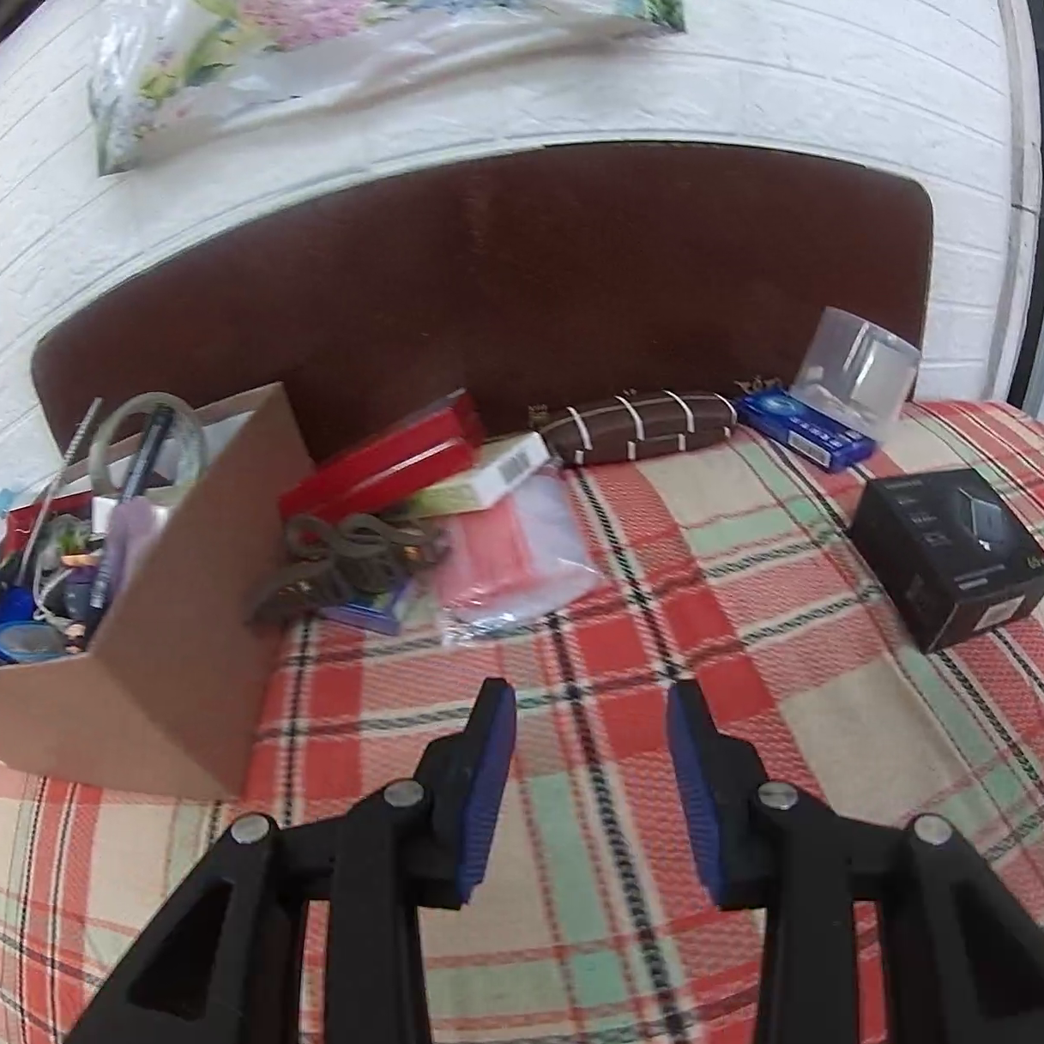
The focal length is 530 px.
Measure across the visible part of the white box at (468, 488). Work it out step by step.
Real size: about 8.0 cm
Opposite edges: (429, 517), (540, 437)
Size in the image = sqrt((540 - 429)^2 + (517 - 437)^2) = 137 px
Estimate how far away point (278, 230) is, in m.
0.247
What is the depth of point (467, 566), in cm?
26.5
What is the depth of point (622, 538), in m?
0.305
